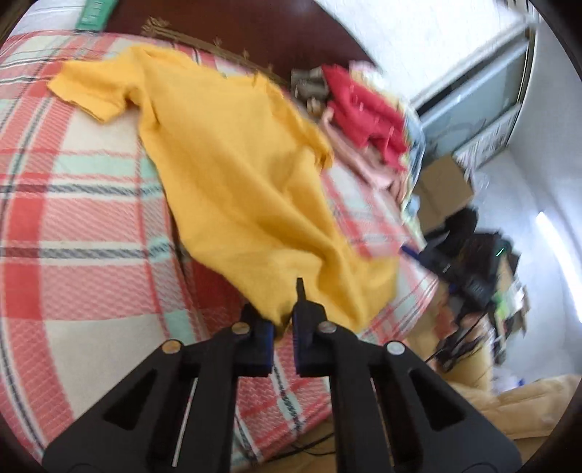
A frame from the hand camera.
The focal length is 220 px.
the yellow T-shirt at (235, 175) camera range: 6.6 inches.
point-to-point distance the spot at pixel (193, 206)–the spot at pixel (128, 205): 2.0 inches.
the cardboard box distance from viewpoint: 43.9 inches.
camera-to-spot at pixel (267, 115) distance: 12.5 inches.
